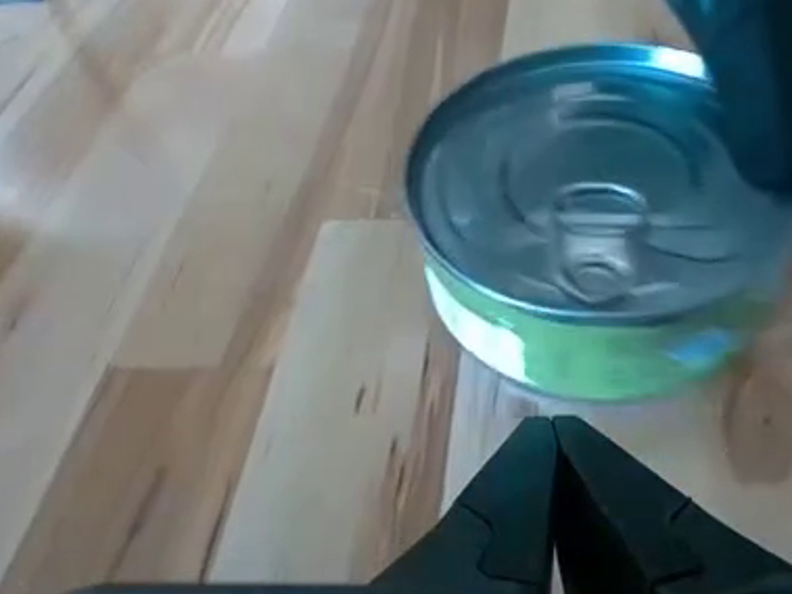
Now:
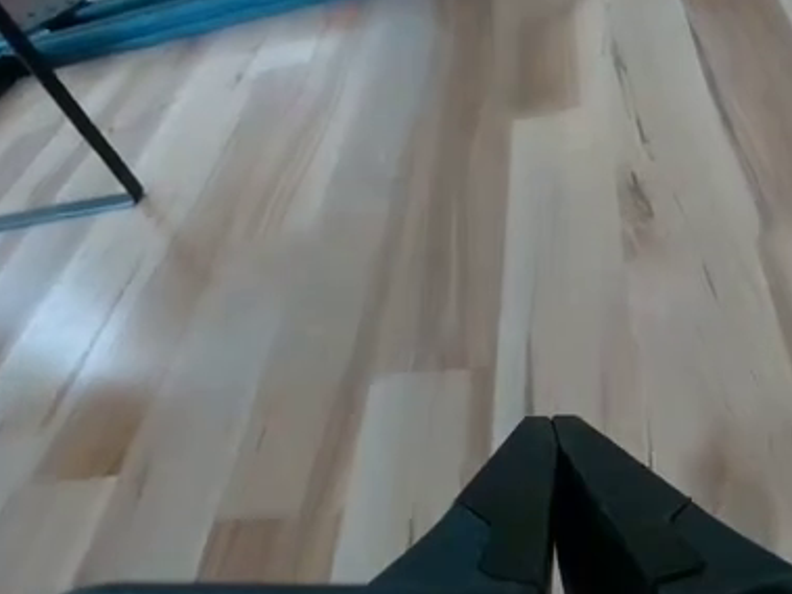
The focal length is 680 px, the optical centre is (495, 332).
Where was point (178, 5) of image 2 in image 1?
out of view
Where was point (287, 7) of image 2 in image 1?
out of view
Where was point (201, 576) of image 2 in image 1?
[84, 431]
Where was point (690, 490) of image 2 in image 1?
[706, 379]
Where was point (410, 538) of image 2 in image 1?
[357, 407]
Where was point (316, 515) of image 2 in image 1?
[239, 371]
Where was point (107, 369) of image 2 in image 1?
out of view
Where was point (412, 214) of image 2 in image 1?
[385, 46]
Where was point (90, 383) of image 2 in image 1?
out of view
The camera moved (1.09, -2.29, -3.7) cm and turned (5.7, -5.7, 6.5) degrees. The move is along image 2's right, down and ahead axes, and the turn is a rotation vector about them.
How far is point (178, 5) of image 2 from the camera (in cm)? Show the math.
In image 1: out of view, so can't triangulate
Estimated depth ≈ 49.9 cm
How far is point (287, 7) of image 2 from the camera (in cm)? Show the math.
In image 1: out of view, so can't triangulate
Estimated depth ≈ 48.6 cm
